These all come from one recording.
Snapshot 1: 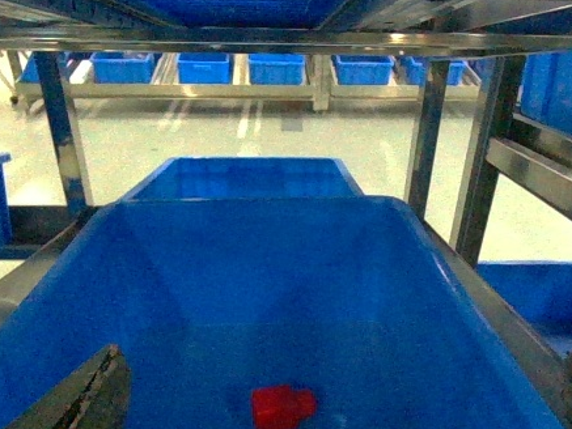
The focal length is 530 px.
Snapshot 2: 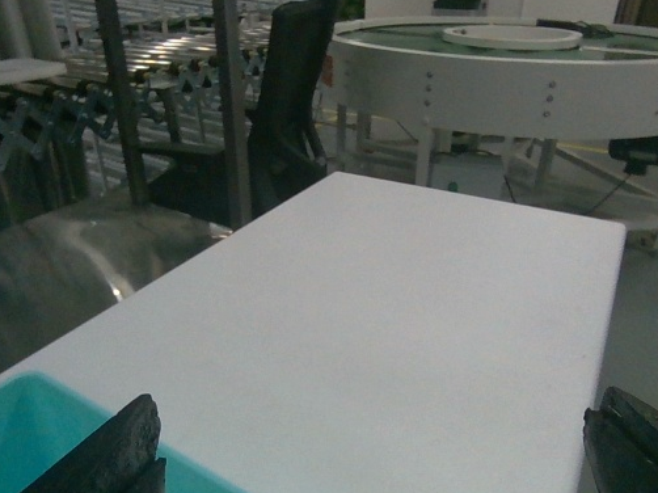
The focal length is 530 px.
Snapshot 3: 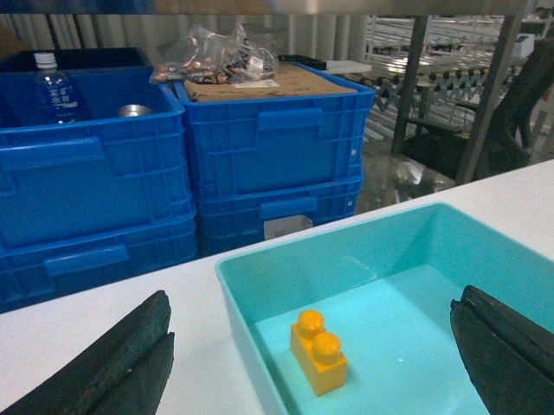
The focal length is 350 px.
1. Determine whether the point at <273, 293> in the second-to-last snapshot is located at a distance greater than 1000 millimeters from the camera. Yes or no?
No
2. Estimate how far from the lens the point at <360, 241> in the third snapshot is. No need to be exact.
428 millimeters
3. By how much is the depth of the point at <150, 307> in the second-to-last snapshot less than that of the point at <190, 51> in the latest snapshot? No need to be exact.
90 millimeters
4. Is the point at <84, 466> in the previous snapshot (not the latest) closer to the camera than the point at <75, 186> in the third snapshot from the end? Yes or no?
Yes
